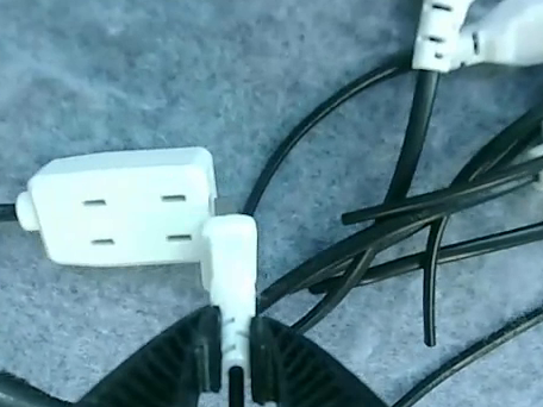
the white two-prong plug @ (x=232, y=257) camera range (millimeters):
131
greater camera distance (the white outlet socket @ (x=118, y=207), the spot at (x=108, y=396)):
white outlet socket @ (x=118, y=207)
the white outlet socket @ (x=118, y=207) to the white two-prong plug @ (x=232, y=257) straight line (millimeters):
37
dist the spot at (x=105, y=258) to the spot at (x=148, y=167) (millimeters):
32
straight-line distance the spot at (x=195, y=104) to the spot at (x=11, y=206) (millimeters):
66
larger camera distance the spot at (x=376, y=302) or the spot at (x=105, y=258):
spot at (x=376, y=302)
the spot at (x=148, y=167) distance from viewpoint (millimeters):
142
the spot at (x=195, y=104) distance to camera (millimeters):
154
